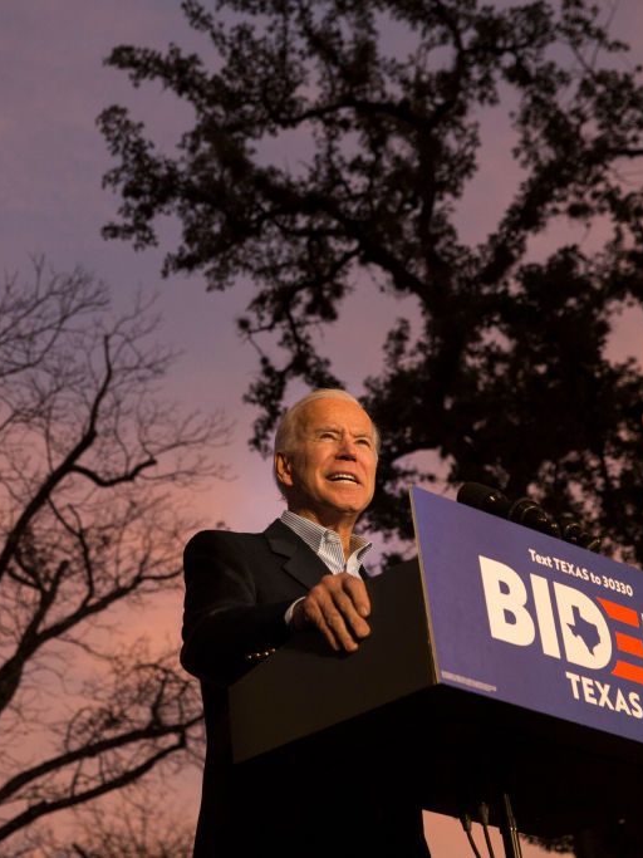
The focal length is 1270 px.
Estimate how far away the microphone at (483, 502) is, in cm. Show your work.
Opposite edges: (457, 489), (510, 507)
Real span parallel to the image plane ≈ 9.6 cm
Apparent span = √((510 − 457)² + (507 − 489)²) = 56 px
Depth = focal length × real span ÷ apparent span = 1270 × 9.6 ÷ 56 = 217.7 cm
